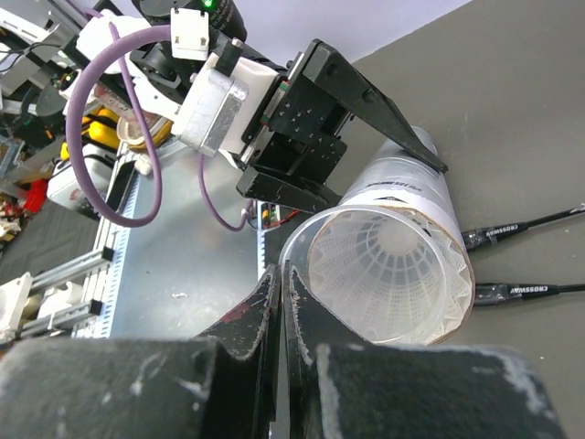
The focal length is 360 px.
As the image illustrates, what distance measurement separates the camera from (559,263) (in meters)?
0.364

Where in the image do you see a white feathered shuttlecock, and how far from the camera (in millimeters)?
[388,270], 176 millimeters

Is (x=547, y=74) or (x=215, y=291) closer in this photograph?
(x=547, y=74)

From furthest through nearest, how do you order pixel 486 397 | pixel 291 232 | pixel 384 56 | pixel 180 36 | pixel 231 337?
pixel 384 56 > pixel 291 232 > pixel 180 36 > pixel 231 337 > pixel 486 397

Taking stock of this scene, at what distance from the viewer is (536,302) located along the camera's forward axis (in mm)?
360

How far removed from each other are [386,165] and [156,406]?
0.684 ft

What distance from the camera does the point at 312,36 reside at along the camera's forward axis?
2.258 ft

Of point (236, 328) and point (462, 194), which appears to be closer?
point (236, 328)

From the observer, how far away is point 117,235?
805mm

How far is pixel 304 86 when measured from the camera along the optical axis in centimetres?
22.6

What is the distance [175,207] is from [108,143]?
150.5 centimetres

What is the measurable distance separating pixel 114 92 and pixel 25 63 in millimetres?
284

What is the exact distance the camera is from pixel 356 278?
17.5cm

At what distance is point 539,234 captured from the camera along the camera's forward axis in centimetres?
38.6

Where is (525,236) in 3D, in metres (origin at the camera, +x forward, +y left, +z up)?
(0.392, -0.257, -0.015)

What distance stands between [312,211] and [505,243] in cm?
26.3

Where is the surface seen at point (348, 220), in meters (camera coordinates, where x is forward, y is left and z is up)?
(0.166, -0.026, 0.001)

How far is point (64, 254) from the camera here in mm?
2500
